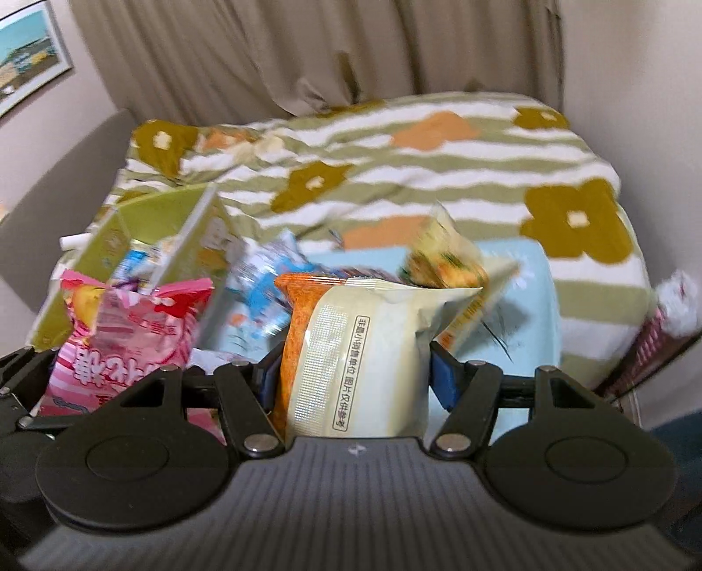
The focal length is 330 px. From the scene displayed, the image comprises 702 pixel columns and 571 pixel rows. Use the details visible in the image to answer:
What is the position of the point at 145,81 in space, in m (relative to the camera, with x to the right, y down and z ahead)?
(-1.092, -0.989, 1.217)

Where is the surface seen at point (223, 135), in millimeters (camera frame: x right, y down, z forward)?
(-555, -572, 1210)

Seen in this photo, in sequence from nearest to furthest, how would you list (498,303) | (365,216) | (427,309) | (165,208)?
1. (427,309)
2. (498,303)
3. (165,208)
4. (365,216)

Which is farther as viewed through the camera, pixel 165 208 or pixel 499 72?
pixel 499 72

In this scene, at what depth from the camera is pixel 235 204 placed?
915mm

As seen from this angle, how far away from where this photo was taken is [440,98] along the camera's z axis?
3.579ft

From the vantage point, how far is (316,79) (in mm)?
1211

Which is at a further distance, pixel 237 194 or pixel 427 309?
pixel 237 194

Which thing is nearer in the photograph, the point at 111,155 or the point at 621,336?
the point at 621,336

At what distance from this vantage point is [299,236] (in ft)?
2.537

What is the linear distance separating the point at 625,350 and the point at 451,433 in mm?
678

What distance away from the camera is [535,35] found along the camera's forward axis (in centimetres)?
91.6

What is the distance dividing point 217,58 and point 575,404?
1652 millimetres

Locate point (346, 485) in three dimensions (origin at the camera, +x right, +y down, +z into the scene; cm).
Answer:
(-0.1, 3.6, 4.6)

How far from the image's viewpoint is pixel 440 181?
78.9 cm

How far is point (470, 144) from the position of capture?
84.5 centimetres

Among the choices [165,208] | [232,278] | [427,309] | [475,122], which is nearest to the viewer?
[427,309]

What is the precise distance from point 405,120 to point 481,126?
10.06 inches

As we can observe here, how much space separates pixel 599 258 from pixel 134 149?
1616 mm

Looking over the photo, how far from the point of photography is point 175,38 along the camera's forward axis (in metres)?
1.066

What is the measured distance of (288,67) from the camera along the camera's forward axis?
116.1cm

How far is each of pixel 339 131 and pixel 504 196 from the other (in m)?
0.640

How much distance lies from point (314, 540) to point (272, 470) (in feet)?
0.056
